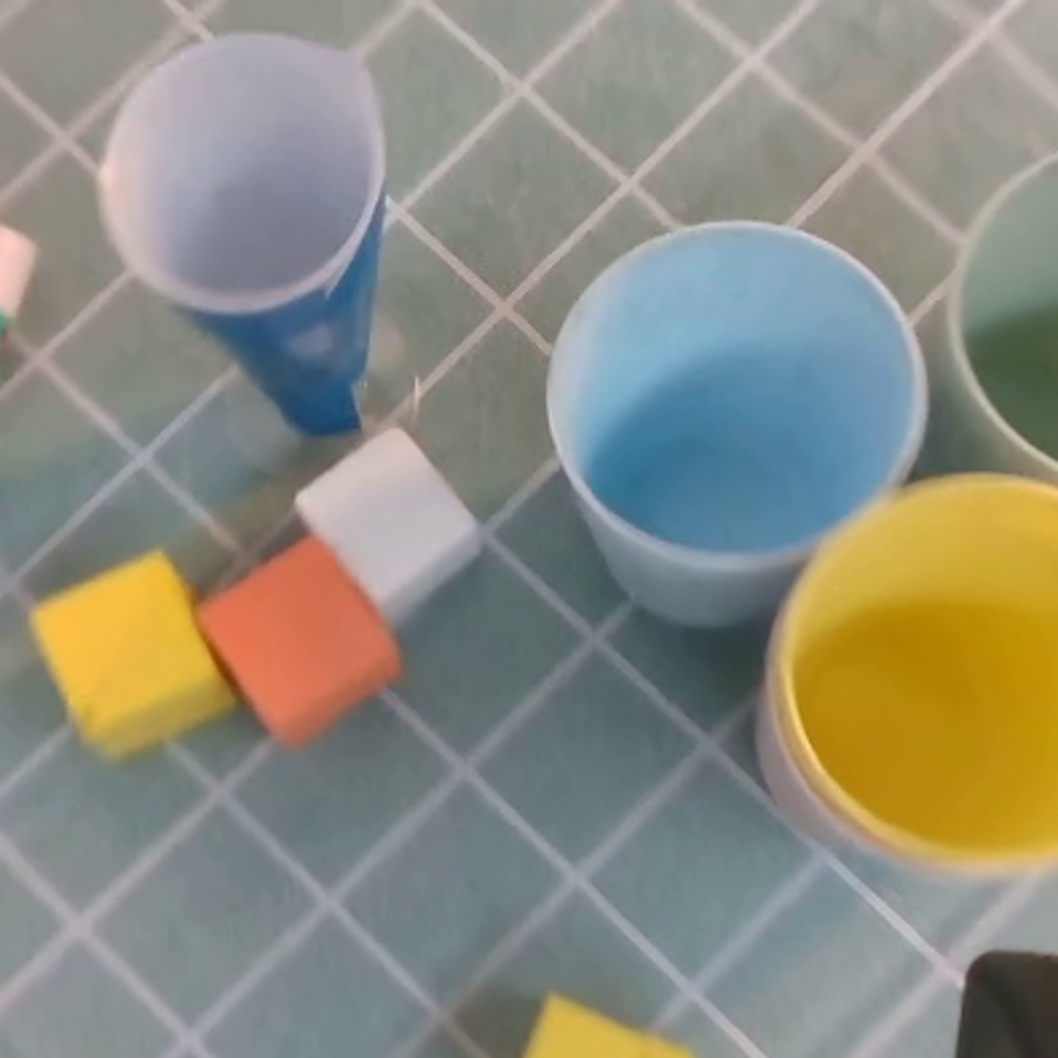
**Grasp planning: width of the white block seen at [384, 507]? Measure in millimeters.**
40 millimeters, roughly.

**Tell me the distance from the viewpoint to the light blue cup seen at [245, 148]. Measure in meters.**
Maybe 0.331 meters.

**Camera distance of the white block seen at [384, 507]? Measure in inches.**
I'd say 15.7 inches.

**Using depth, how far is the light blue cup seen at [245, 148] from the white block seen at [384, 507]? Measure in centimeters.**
It's about 9.8 centimeters.

